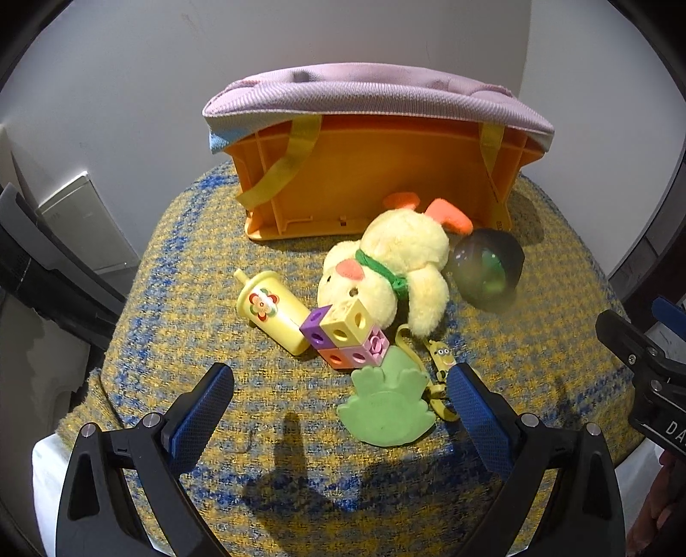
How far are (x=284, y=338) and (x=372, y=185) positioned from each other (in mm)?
146

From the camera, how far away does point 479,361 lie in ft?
0.557

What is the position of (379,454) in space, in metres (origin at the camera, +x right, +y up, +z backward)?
(0.023, -0.104, -0.137)

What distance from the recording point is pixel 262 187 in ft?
0.631

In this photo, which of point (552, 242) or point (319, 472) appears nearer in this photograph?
point (319, 472)

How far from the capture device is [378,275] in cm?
16.6

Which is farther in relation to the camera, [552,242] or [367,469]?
[552,242]

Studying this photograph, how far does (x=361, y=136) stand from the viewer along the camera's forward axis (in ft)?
0.565

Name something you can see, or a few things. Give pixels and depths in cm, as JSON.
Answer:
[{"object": "yellow plush chick", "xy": [386, 266], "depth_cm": 17.4}, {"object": "orange plastic crate", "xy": [369, 184], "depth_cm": 21.6}, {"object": "green frog-shaped toy", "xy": [386, 407], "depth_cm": 13.7}, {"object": "green hub", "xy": [487, 268], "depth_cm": 17.4}, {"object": "yellow toy cup", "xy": [275, 311], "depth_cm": 16.7}, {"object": "minion keychain", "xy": [442, 364], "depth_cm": 14.9}]

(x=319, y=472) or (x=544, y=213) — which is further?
(x=544, y=213)

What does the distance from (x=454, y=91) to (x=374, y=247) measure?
0.235 m

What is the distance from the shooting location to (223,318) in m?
0.198

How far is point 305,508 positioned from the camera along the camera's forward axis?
115mm

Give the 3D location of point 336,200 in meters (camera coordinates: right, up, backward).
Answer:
(-0.005, 0.077, -0.229)

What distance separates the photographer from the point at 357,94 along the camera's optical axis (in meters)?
0.134

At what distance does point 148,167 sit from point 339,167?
43.4 cm

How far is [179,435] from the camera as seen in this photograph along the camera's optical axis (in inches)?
2.37

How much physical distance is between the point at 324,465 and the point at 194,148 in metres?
0.497
